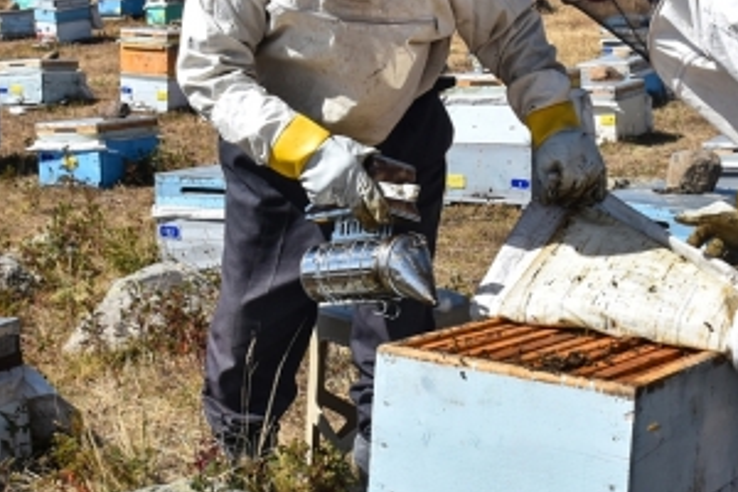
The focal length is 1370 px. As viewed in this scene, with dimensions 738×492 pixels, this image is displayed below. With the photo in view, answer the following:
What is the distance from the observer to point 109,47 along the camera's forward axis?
18.0m

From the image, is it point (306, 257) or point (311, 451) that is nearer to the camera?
point (306, 257)

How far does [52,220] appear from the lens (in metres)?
8.37

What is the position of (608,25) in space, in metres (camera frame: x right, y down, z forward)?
(0.55, -0.50, 3.09)

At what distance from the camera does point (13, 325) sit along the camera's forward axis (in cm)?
439

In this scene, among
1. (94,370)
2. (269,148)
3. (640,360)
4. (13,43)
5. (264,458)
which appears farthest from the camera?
(13,43)

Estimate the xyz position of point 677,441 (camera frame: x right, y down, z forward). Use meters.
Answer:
(0.63, 0.40, 2.80)

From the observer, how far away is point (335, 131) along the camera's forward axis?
12.2 feet

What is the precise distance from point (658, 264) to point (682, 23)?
637 mm

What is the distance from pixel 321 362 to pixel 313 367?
28mm

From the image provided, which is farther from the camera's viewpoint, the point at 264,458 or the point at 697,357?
the point at 264,458

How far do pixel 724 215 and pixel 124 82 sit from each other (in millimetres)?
9614

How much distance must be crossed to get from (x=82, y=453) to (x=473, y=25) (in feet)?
5.93

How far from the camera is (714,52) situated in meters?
2.68

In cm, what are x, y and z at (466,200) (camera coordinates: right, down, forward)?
(64, -30, 896)

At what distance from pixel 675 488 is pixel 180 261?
433 cm

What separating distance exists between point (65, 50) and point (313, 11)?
15047 millimetres

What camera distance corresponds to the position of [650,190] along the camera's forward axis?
6468 millimetres

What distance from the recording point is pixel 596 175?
11.4 feet

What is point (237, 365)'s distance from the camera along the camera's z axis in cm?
388

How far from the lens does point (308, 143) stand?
3.31 m

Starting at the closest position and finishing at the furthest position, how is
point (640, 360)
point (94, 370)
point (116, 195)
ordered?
point (640, 360) → point (94, 370) → point (116, 195)

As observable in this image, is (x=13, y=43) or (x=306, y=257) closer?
(x=306, y=257)
